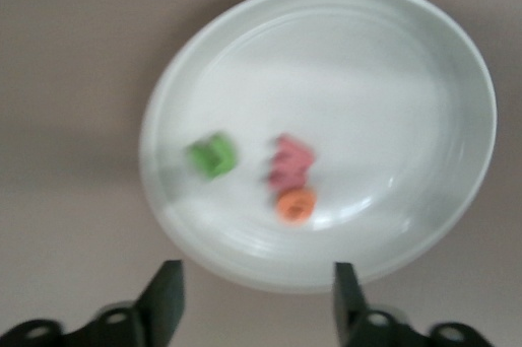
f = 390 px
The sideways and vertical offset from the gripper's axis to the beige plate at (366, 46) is 55 mm to the right and 104 mm up.
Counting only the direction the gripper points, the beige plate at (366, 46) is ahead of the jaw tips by 65 mm.
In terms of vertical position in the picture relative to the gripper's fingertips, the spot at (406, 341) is further down.
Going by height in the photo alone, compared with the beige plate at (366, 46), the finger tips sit lower.
